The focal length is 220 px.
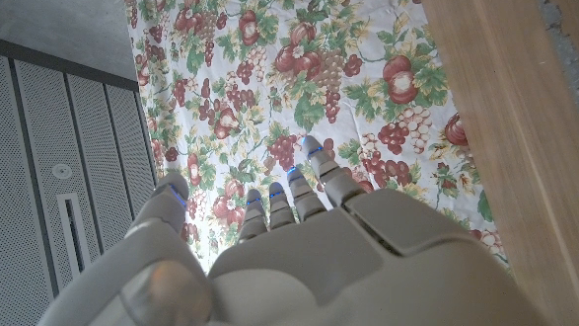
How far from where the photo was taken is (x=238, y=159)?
624mm

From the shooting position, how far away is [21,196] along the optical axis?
0.853 m

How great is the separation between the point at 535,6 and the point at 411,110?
0.846ft

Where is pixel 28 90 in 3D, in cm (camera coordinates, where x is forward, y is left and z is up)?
(98.1, 125.3, 32.0)

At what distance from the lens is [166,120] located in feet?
2.374

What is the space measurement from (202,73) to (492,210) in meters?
0.775

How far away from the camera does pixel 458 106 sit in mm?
456

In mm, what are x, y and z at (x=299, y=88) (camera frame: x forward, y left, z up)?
(572, -23, 174)

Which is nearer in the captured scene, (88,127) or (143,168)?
(88,127)

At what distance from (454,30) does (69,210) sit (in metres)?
1.507

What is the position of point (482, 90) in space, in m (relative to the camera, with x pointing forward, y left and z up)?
(0.362, -0.292, 0.101)

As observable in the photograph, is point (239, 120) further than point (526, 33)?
Yes

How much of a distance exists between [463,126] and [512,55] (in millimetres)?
200

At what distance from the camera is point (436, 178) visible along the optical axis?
1.562 feet

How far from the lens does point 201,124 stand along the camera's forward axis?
67.5 cm

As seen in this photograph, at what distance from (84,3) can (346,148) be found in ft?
4.213

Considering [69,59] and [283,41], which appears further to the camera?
[69,59]

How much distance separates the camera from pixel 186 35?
713mm

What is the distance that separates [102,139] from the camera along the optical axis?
3.970 ft

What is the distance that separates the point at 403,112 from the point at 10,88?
159.0 centimetres

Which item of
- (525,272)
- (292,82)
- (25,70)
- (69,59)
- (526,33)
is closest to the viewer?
(526,33)

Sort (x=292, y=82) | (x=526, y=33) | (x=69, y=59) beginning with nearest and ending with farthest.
(x=526, y=33), (x=292, y=82), (x=69, y=59)

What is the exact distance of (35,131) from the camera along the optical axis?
3.140 feet
